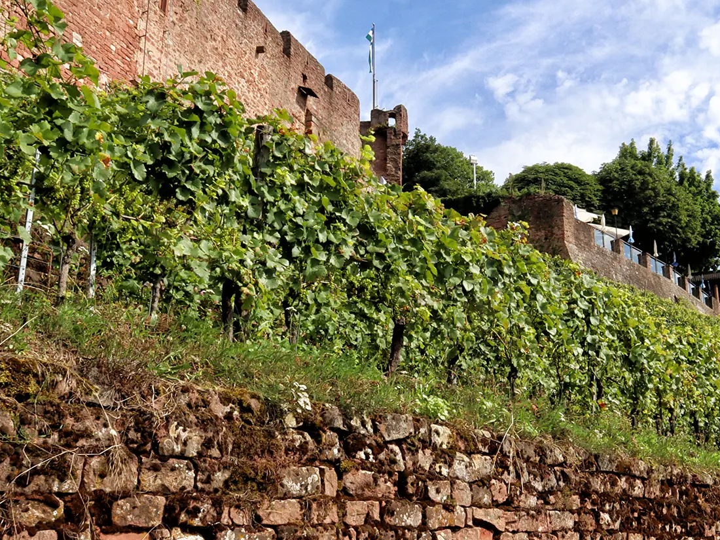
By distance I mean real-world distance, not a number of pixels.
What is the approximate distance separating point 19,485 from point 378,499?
1.88 metres

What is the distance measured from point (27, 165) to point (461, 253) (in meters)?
3.17

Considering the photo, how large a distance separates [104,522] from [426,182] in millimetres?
43719

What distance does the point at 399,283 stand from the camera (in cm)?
612

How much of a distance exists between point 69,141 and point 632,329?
6.96m

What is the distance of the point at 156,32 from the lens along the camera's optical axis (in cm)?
1738

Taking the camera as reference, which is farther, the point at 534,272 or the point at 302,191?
the point at 534,272

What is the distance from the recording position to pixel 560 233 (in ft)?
87.7

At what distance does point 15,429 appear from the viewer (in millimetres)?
3130

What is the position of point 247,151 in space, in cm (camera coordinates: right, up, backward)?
(-75, 80, -578)

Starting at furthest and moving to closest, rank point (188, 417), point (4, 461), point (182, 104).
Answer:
point (182, 104) → point (188, 417) → point (4, 461)

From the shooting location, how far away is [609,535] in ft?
20.2

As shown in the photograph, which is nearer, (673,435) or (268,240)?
(268,240)

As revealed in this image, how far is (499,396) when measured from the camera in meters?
6.55

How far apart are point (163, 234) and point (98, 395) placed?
1.73 metres

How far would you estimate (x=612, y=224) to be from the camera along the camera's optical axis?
152 ft

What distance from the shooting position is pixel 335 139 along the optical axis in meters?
23.1

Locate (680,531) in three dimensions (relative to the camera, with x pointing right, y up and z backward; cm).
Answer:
(290, -237, -706)

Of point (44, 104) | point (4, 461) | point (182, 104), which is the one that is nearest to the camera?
point (4, 461)

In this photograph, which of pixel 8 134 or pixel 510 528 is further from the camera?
pixel 510 528

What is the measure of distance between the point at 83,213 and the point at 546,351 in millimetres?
4910

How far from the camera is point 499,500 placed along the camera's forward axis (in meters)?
5.17

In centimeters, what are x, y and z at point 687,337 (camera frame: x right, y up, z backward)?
(474, -97, -1143)
